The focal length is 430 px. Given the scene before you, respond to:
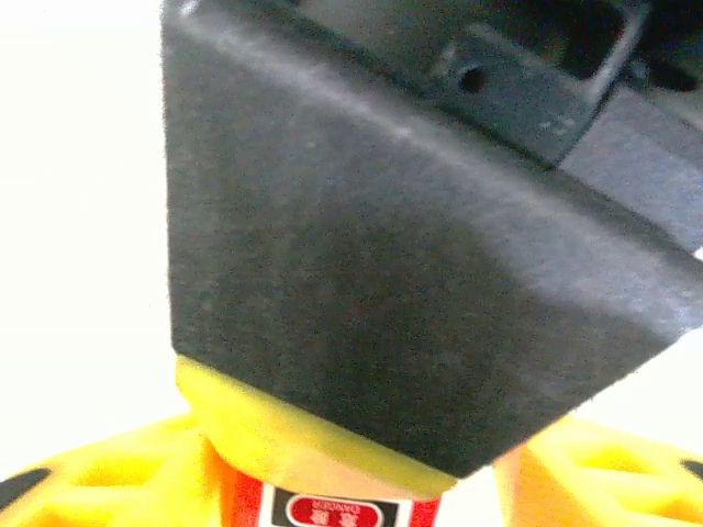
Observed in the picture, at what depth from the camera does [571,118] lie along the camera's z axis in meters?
0.04

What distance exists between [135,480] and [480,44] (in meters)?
0.08

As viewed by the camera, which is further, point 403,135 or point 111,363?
point 111,363

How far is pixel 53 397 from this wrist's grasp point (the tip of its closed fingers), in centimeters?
30.2

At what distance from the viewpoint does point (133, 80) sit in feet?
1.14

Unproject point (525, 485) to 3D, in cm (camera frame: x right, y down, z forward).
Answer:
(2.6, 3.4, 6.4)

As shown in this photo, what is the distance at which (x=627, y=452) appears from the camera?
0.07 meters

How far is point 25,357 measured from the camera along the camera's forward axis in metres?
0.31

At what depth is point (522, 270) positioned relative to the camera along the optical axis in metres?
0.04

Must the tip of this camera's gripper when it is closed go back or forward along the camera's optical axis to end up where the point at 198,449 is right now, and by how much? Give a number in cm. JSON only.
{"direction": "back", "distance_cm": 2.3}

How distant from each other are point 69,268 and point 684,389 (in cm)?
40.2

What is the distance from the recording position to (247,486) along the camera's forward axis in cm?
7.8

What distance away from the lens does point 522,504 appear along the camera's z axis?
0.07 metres

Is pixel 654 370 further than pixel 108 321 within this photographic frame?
No

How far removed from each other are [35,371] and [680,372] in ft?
1.34

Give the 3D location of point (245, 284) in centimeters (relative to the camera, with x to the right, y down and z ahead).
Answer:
(-1.1, 0.2, 4.2)

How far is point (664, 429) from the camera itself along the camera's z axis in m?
0.22

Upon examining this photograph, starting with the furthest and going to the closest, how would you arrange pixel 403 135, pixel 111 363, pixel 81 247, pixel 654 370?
pixel 81 247 > pixel 111 363 > pixel 654 370 > pixel 403 135

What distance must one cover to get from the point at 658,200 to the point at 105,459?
0.08 meters

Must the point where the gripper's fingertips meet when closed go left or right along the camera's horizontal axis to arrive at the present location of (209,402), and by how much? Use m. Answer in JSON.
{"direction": "left", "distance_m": 0.021}

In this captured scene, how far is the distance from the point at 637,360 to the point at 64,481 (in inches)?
3.02

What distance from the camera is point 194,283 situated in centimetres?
4.2

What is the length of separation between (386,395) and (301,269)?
0.061ft

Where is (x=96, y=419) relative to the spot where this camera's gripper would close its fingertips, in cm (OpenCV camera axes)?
(-17.7, 7.1, 19.3)

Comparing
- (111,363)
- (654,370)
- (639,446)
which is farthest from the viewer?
(111,363)

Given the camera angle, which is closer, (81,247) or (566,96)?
(566,96)

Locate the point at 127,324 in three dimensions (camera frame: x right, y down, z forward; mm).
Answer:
(-159, 42, 298)
